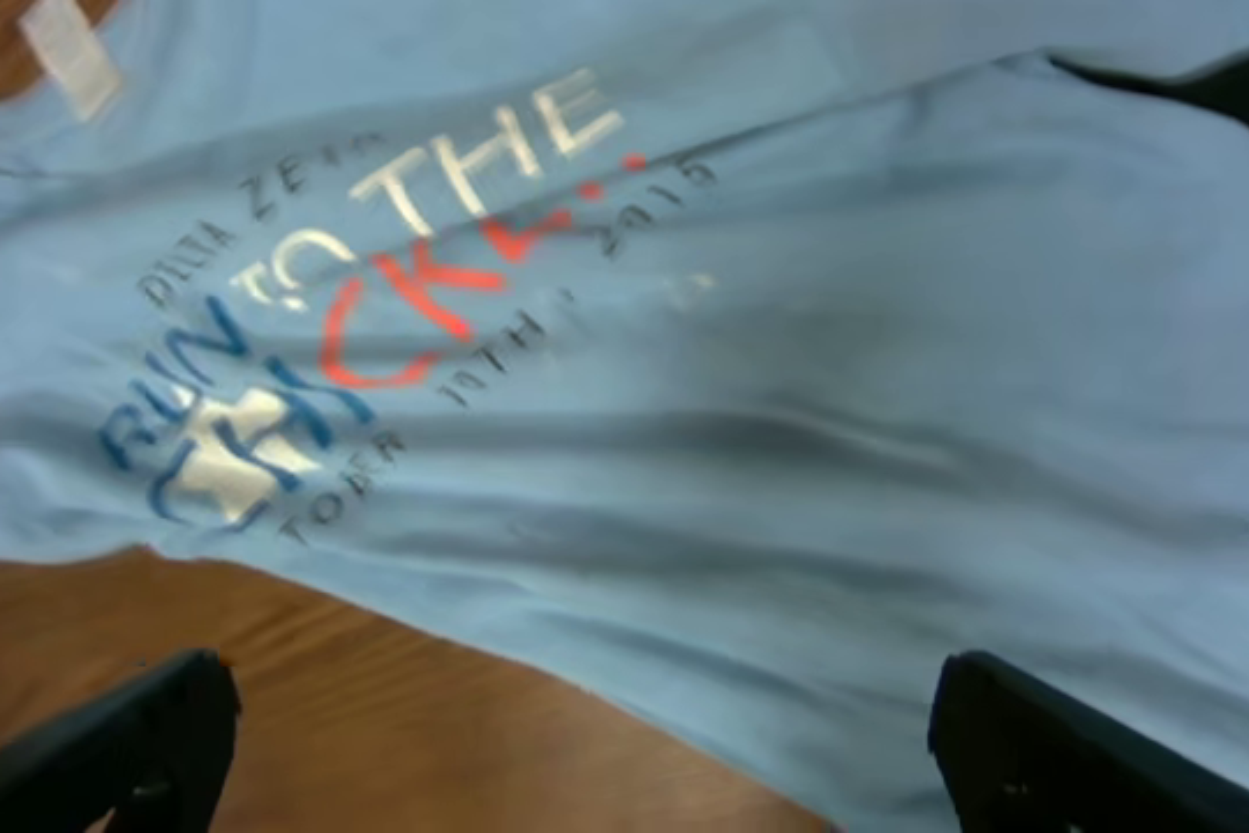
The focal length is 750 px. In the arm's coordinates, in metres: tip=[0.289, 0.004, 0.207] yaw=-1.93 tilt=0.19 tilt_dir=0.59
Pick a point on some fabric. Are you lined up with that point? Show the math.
Fabric: pixel (715, 343)
Spot straight below the gripper: (672, 335)
Error right in the image ~ 0.017 m
Error up in the image ~ -0.002 m
Image right, in the arm's axes = (cos(yaw), sin(yaw)) = (cos(-1.93), sin(-1.93)) = (-0.352, -0.936)
Image up, in the arm's axes = (-sin(yaw), cos(yaw)) = (0.936, -0.352)
Move = error right * image right + error up * image up = 0.017 * (-0.352, -0.936) + (-0.002) * (0.936, -0.352) = (-0.008, -0.015) m
New position = tip + move = (0.289, 0.004) + (-0.008, -0.015) = (0.281, -0.011) m
Distance to move = sqrt((-0.008)**2 + (-0.015)**2) = 0.017 m
Lined up (within 0.02 m)? 0.017 < 0.02, so yes
